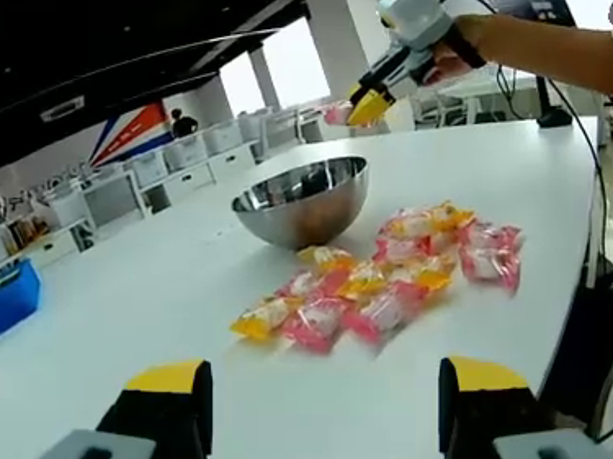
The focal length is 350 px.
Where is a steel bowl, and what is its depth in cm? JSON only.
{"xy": [301, 209], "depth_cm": 39.1}
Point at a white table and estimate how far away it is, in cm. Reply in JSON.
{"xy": [277, 456], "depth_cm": 17.5}
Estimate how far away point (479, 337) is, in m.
0.225
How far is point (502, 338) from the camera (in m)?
0.213
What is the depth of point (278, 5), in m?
4.659
